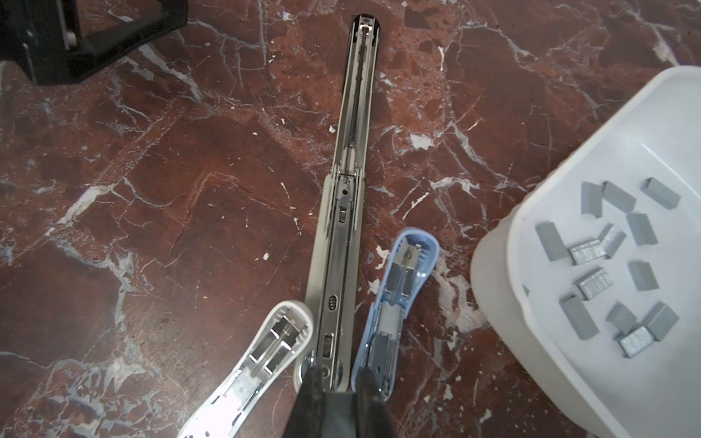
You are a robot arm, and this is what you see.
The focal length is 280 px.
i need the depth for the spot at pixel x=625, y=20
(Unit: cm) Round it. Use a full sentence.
The camera sees the spot at pixel x=625, y=20 at a depth of 33 centimeters.
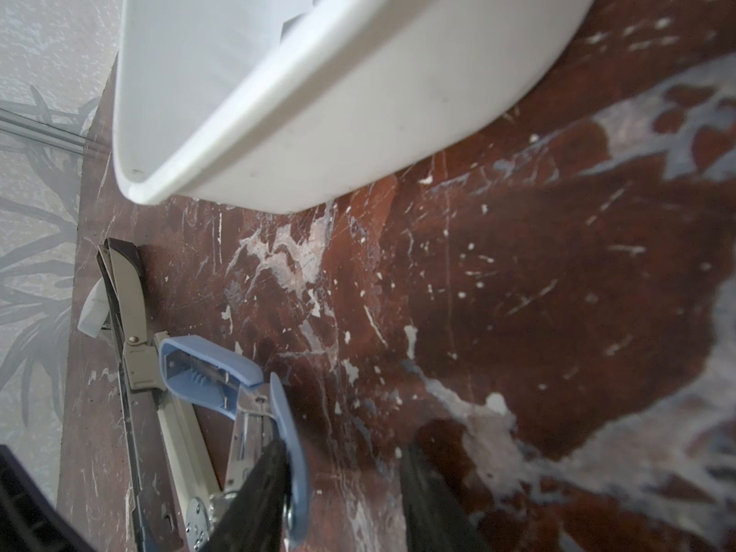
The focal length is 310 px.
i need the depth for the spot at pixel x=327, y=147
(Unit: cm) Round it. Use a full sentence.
The camera sees the spot at pixel x=327, y=147 at a depth of 8 centimeters.
